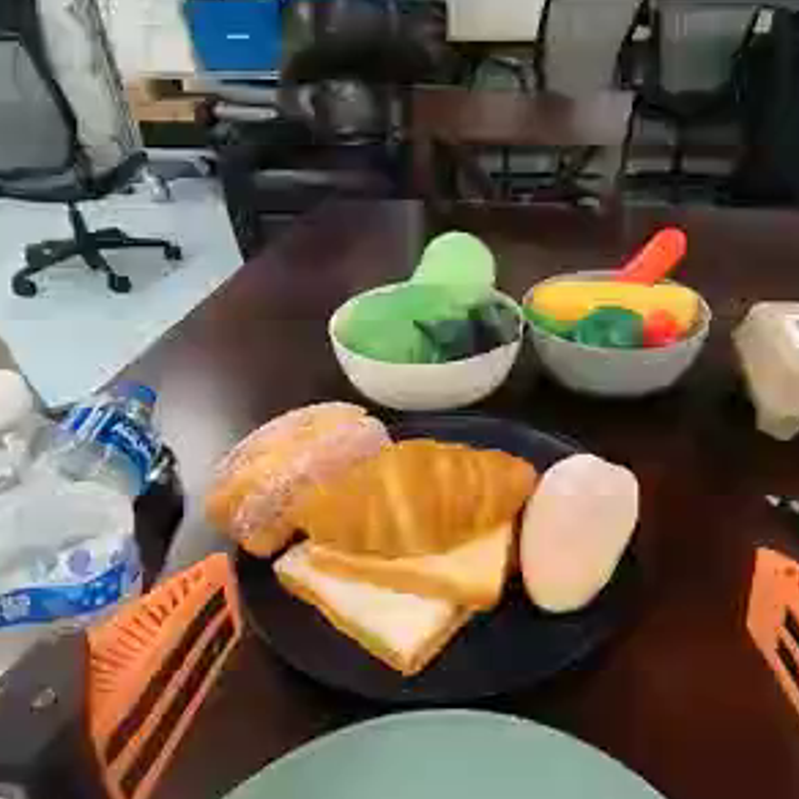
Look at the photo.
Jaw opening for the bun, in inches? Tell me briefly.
Maybe 2.5 in.
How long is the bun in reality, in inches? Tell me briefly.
around 3.8 in
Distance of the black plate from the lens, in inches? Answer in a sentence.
The depth is 14.0 in.
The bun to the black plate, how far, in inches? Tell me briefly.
About 2.6 in apart.
